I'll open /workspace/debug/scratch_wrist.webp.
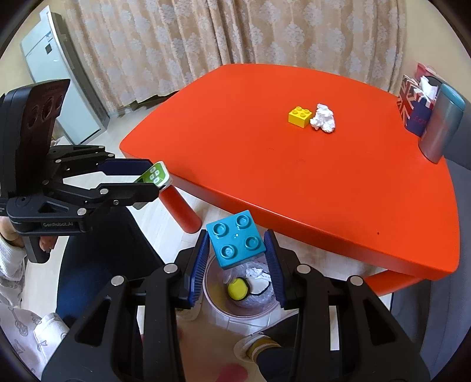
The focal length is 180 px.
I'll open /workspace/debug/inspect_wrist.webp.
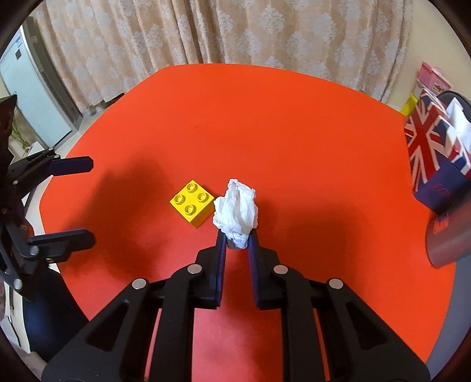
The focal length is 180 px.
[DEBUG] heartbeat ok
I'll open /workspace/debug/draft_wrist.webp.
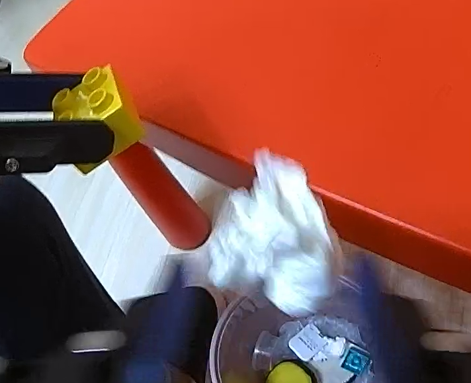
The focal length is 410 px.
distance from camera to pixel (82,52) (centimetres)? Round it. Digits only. 34
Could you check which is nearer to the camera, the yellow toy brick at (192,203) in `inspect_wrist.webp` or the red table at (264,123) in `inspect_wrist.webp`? yellow toy brick
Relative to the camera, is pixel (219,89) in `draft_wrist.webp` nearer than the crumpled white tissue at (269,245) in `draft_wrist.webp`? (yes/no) No.
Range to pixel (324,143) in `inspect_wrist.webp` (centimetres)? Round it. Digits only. 20
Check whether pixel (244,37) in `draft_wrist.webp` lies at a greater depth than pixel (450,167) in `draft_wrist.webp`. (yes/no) Yes.
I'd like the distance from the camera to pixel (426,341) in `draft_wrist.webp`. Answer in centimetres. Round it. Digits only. 8
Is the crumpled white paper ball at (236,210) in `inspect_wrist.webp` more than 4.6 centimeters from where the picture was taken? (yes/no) Yes.
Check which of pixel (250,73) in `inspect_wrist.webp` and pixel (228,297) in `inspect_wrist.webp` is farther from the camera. pixel (250,73) in `inspect_wrist.webp`
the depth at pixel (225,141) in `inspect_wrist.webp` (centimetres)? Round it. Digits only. 22
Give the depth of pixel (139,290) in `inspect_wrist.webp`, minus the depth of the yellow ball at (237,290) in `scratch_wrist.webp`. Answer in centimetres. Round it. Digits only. -44
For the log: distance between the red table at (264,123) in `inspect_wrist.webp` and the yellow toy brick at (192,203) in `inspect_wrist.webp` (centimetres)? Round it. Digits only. 15
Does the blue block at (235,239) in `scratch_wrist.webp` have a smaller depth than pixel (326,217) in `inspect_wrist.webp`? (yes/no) Yes.
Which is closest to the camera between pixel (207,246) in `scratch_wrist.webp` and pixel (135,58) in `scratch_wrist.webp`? pixel (207,246) in `scratch_wrist.webp`
